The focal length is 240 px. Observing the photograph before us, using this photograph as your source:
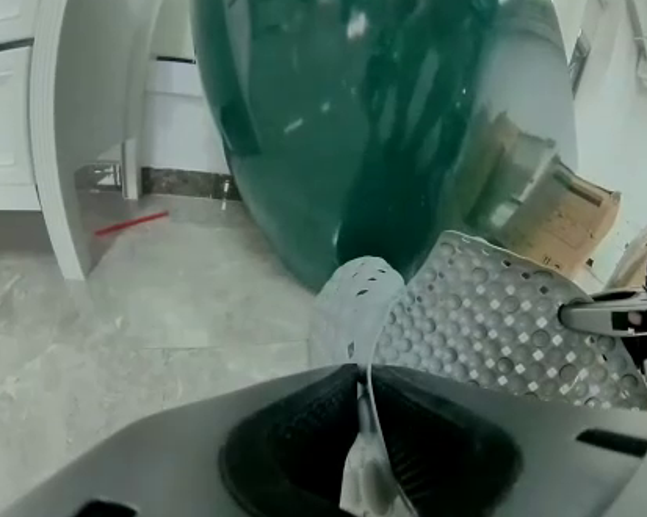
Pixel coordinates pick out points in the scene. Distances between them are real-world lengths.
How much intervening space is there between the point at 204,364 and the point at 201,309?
0.121m

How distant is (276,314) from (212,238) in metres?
0.308

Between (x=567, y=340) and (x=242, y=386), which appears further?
(x=242, y=386)

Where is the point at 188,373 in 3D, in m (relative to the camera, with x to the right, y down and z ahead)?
(-0.205, 0.171, 0.323)

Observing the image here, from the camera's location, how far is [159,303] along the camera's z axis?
0.414 m

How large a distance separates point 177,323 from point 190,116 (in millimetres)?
639

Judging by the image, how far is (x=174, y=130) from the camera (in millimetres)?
664

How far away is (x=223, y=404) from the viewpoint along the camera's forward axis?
7.4 cm

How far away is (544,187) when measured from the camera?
2.370 ft

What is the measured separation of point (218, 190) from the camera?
0.814 m

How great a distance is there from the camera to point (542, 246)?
0.773 metres

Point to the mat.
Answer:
[520, 321]

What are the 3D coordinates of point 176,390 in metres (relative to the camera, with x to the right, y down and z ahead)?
(-0.214, 0.187, 0.296)

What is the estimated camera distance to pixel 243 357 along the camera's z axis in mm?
365

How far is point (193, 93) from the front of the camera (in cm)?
61.4

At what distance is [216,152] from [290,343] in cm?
67.1

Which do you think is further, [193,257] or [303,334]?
[193,257]

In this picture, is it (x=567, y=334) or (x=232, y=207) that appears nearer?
(x=567, y=334)
